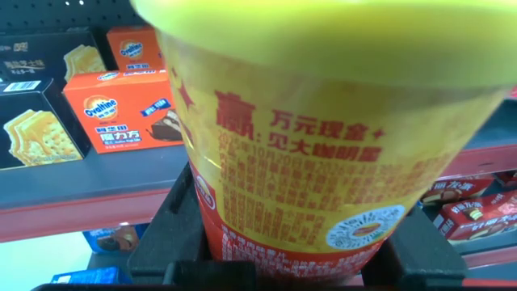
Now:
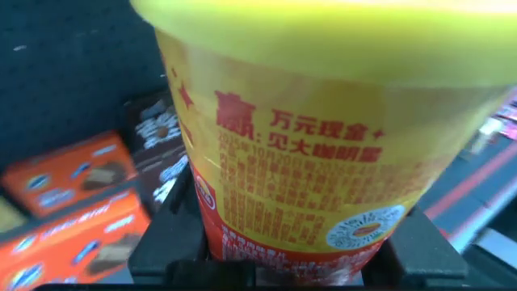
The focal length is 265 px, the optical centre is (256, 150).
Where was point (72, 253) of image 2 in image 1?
[145, 100]
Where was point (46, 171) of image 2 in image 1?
[144, 42]
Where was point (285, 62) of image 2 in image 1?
moved
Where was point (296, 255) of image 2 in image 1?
on the gripper
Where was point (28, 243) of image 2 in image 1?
[114, 75]
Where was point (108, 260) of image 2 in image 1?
[173, 126]
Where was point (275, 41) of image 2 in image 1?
moved
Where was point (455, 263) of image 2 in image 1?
on the gripper
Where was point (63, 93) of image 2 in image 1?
out of view
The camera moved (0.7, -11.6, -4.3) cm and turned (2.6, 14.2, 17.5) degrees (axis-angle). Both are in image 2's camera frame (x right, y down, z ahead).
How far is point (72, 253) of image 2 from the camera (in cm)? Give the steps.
Same point in image 1: (145, 100)
Lens distortion: small
Without the rotation = (145, 100) rotated by (-2.6, -14.2, -17.5) degrees = (48, 157)
Parallax in y = 157 − 253 = -96 px
Pixels from centre = 157 − 150 = 7 px
Depth = (focal length × move down − pixels from centre × move ahead) ÷ parallax = (265 × (-11.6) − 7 × (-4.3)) ÷ (-96) = (-3074 − (-30.1)) ÷ (-96) = -3043.9 ÷ (-96) = 31.7 cm
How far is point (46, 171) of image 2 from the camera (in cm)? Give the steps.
Same point in image 1: (144, 42)
Lens distortion: small
Without the rotation = (144, 42) rotated by (-2.6, -14.2, -17.5) degrees = (27, 94)
Parallax in y = 94 − 171 = -77 px
Pixels from centre = 94 − 150 = -56 px
Depth = (focal length × move down − pixels from centre × move ahead) ÷ parallax = (265 × (-11.6) − (-56) × (-4.3)) ÷ (-77) = (-3074 − 240.8) ÷ (-77) = -3314.8 ÷ (-77) = 43.0 cm
